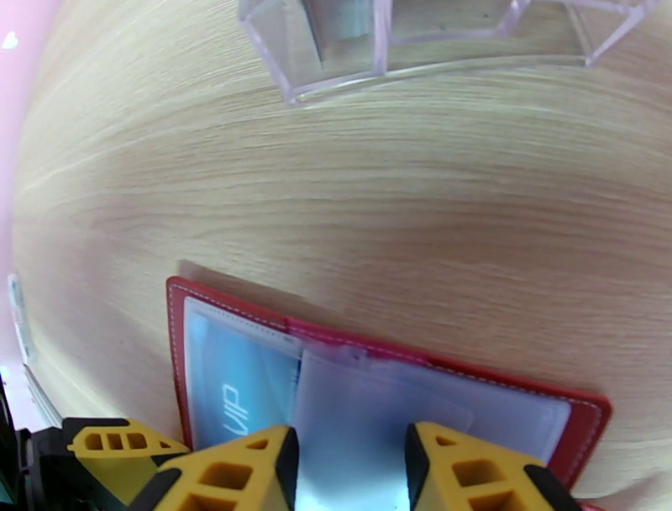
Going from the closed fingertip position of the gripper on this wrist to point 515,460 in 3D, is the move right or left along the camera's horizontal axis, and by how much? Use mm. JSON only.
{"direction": "right", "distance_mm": 35}

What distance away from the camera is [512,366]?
0.276 feet

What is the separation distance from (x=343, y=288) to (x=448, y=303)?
1.20 inches

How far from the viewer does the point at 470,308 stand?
0.288ft

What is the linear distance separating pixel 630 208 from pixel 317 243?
9.0 cm

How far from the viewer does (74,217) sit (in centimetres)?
18.3

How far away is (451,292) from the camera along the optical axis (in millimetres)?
90

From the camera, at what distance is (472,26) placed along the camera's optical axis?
0.077 meters

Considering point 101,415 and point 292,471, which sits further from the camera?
point 101,415

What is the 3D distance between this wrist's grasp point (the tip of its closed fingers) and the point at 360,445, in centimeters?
1.3

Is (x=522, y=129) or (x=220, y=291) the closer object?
(x=522, y=129)

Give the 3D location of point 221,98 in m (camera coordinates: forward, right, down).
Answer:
(0.116, -0.047, -0.062)

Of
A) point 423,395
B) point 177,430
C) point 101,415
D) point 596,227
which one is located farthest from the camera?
point 101,415

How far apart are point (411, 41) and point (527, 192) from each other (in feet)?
0.176

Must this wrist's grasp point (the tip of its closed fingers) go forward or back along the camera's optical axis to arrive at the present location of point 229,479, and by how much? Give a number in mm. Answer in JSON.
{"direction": "back", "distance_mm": 20}

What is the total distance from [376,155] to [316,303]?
4.7 cm

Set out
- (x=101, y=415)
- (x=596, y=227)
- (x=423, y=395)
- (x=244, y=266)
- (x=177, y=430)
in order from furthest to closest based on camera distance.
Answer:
1. (x=101, y=415)
2. (x=177, y=430)
3. (x=244, y=266)
4. (x=423, y=395)
5. (x=596, y=227)

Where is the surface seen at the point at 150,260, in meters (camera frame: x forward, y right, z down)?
(0.141, -0.089, -0.002)

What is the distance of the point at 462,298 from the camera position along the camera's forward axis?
0.290 ft

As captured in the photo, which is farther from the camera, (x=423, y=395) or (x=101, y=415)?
(x=101, y=415)

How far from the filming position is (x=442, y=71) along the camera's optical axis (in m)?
0.083

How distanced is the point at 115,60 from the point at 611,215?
0.845ft

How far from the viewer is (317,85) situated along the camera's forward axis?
0.099m

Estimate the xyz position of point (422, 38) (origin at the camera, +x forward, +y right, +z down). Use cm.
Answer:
(8.4, 2.2, -6.5)

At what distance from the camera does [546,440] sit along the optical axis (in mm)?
78

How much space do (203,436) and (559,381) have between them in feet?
0.450

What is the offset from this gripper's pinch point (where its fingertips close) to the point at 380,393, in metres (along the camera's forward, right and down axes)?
(0.007, 0.007, -0.012)
